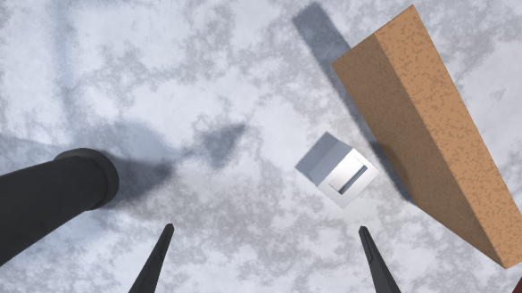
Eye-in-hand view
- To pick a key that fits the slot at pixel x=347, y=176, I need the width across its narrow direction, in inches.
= 0.9
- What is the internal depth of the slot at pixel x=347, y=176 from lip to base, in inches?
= 0.4
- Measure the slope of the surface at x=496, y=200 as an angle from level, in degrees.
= 0
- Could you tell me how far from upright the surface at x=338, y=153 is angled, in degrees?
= 0
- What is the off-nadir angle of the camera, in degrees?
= 10
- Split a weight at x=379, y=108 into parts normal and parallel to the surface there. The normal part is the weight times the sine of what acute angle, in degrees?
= 0
